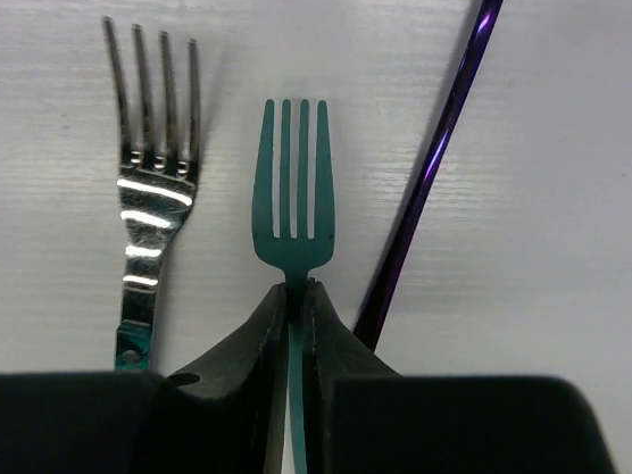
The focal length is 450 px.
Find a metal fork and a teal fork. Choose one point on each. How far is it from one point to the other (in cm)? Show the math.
Metal fork: at (157, 182), depth ≈ 13.8 cm
Teal fork: at (296, 255), depth ≈ 13.8 cm
Offset across the image ≈ 4.8 cm
Depth offset = 13.8 − 13.8 = 0.0 cm
Total distance = √(offset across the image² + depth offset²) = √(4.8² + 0.0²) = 4.8 cm
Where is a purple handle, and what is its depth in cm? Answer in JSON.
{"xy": [379, 296], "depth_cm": 15.8}
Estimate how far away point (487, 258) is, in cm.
15.6
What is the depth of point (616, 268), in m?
0.16
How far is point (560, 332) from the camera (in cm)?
17.2
